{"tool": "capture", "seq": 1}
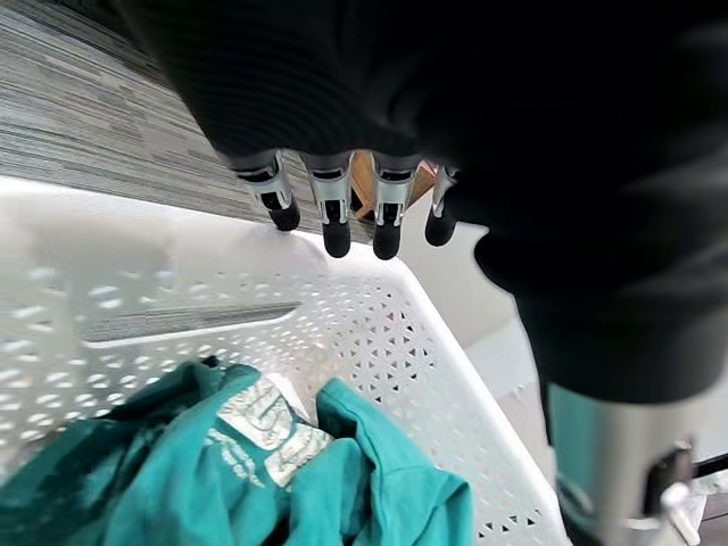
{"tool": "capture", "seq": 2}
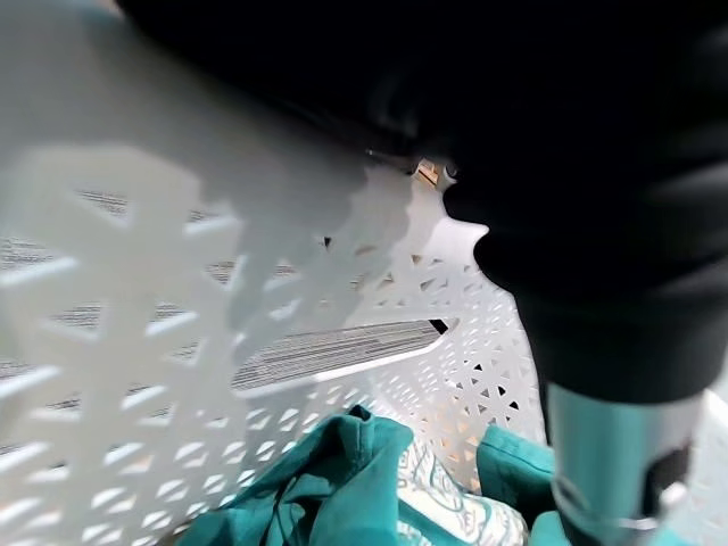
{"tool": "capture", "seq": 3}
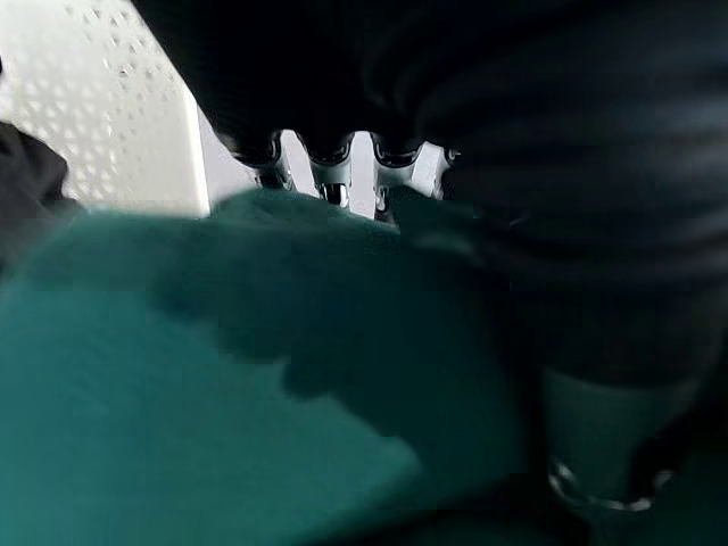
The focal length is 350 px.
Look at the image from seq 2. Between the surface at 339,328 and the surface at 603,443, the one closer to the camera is the surface at 603,443.
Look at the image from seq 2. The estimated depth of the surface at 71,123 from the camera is 4 centimeters.
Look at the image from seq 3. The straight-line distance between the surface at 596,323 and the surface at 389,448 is 5 centimeters.
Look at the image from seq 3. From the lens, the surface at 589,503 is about 8 centimeters away.
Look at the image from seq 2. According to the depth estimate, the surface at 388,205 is 8 centimeters from the camera.
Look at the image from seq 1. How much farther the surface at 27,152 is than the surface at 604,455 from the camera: 58 centimeters.
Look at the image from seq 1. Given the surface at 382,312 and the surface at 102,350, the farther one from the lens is the surface at 382,312.
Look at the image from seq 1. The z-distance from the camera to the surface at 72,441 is 15 centimeters.
